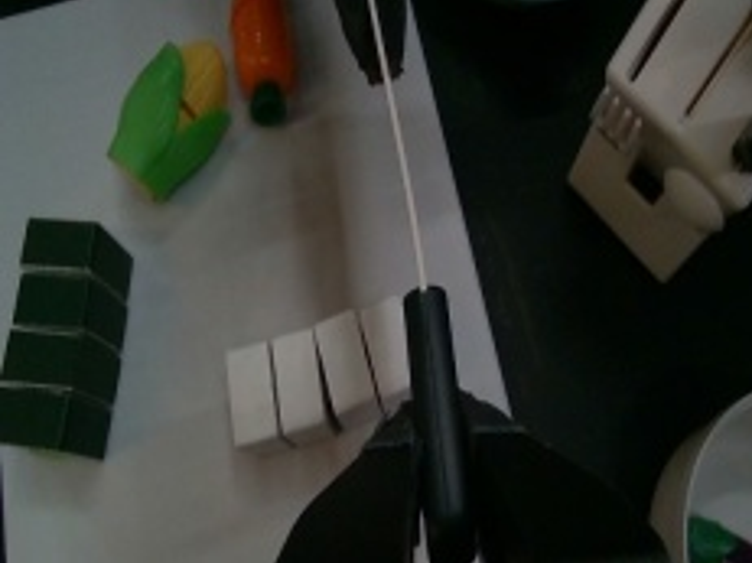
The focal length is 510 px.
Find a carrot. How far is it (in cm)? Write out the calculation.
Location: (262, 27)
Edge pixels: (232, 46), (290, 38)
Apparent size = sqrt((290 - 232)^2 + (46 - 38)^2) = 59 px
Actual size: about 3.4 cm
Depth = focal length * actual size / apparent size = 510 * 3.4 / 59 = 29.4 cm
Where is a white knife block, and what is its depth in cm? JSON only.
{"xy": [724, 92], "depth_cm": 19.4}
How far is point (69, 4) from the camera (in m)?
0.333
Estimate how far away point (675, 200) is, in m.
0.213
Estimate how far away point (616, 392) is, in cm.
28.3
